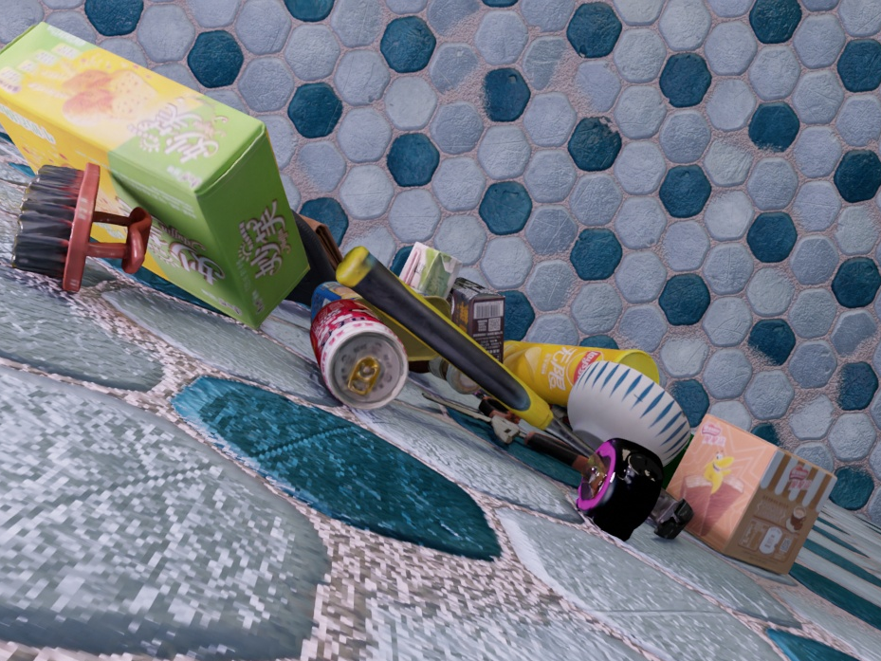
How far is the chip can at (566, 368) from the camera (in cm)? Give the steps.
Opposite edges: (504, 364), (659, 375)
Real size parallel to the image plane: about 17.2 cm
Size in pixels = sqrt((659 - 504)^2 + (375 - 364)^2) = 155 px
Focal length: about 870 px
Depth = focal length * real size / size in pixels = 870 * 17.2 / 155 = 96.5 cm
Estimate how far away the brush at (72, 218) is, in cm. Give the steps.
Opposite edges: (18, 227), (150, 227)
Real size parallel to the image plane: about 7.6 cm
Size in pixels = 150 - 18 = 132 px
Depth = focal length * real size / size in pixels = 870 * 7.6 / 132 = 50.1 cm
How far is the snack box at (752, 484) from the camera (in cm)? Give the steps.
Opposite edges: (678, 464), (811, 530)
Real size parallel to the image plane: about 12.4 cm
Size in pixels = sqrt((811 - 678)^2 + (530 - 464)^2) = 148 px
Depth = focal length * real size / size in pixels = 870 * 12.4 / 148 = 72.9 cm
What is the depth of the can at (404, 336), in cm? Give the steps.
Opposite edges: (315, 290), (448, 314)
Real size parallel to the image plane: about 11.8 cm
Size in pixels = sqrt((448 - 315)^2 + (314 - 290)^2) = 135 px
Depth = focal length * real size / size in pixels = 870 * 11.8 / 135 = 76.0 cm
